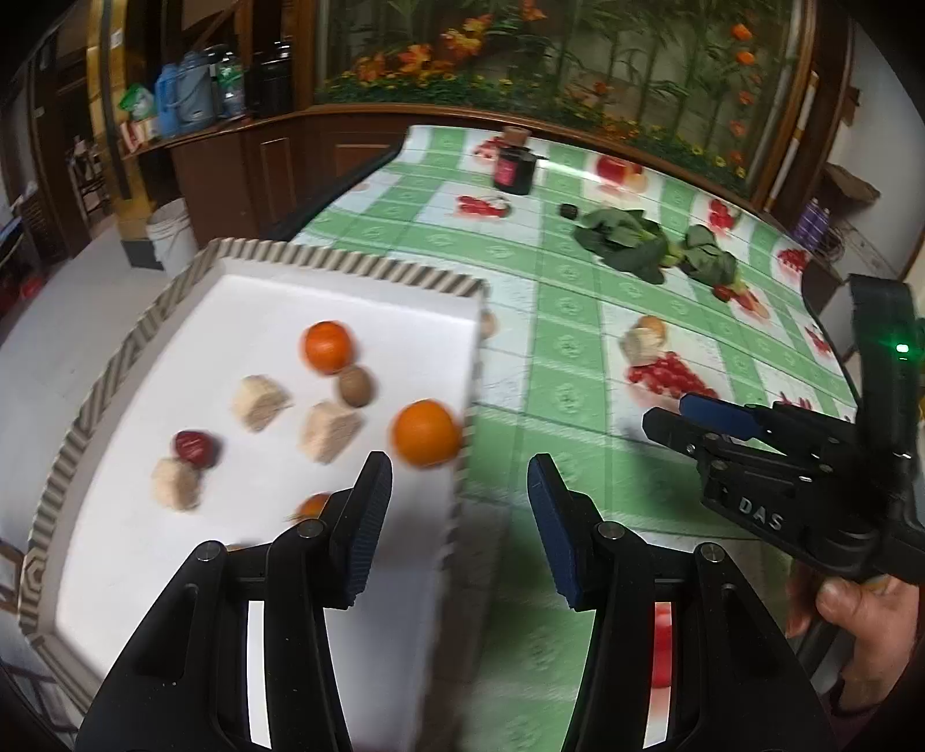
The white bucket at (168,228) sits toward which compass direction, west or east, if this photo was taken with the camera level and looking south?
east
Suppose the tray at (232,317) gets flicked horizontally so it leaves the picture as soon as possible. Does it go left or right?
left
